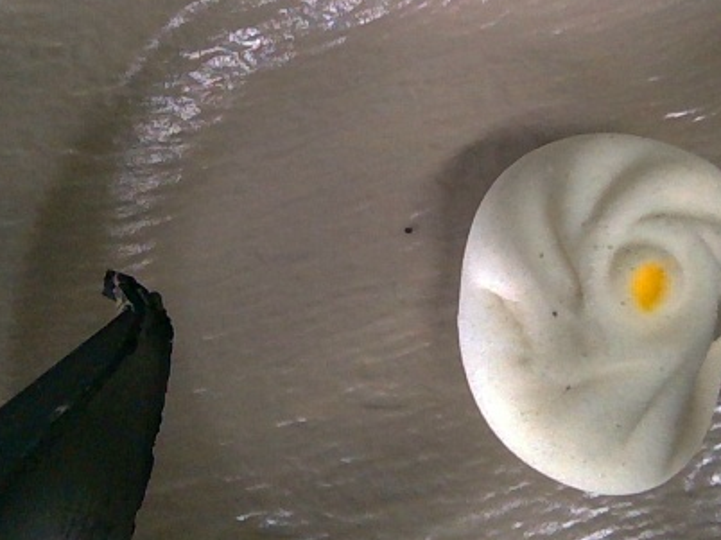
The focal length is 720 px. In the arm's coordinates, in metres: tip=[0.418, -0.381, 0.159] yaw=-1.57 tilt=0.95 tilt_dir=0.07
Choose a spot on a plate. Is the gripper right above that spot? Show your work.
Plate: at (257, 74)
Where the gripper would land: (456, 334)
Offset right in the image ~ -0.040 m
Offset up in the image ~ 0.055 m
Image right, in the arm's axes = (cos(yaw), sin(yaw)) = (cos(-1.57), sin(-1.57)) = (0.001, -1.000)
Image up, in the arm's axes = (-sin(yaw), cos(yaw)) = (1.000, 0.001)
Move = offset right * image right + offset up * image up = -0.040 * (0.001, -1.000) + 0.055 * (1.000, 0.001) = (0.055, 0.040) m
Target = tip + move = (0.418, -0.381) + (0.055, 0.040) = (0.473, -0.341) m
Length of the move = sqrt(0.055**2 + 0.040**2) = 0.068 m
Lined up (within 0.02 m)? 0.068 >= 0.02, so no
